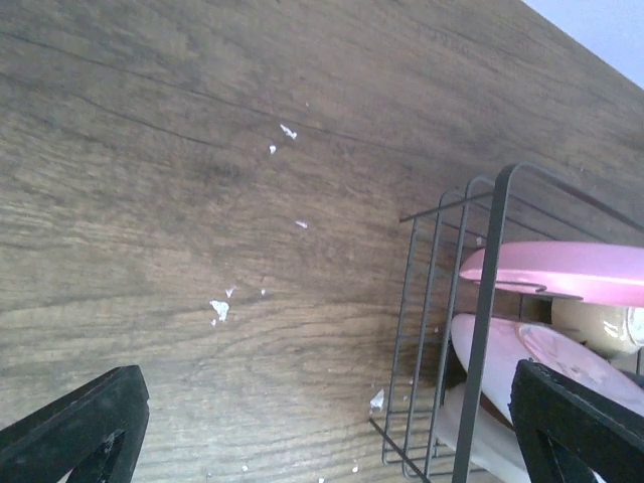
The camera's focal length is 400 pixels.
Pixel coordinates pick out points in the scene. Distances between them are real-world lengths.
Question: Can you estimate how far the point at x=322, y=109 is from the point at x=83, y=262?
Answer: approximately 202 mm

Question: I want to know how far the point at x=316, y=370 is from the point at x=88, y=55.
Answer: approximately 262 mm

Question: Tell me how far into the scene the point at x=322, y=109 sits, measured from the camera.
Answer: approximately 315 mm

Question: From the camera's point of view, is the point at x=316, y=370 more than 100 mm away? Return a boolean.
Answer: true

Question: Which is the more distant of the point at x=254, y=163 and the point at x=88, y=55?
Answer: the point at x=254, y=163

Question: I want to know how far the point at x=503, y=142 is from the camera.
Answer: approximately 433 mm

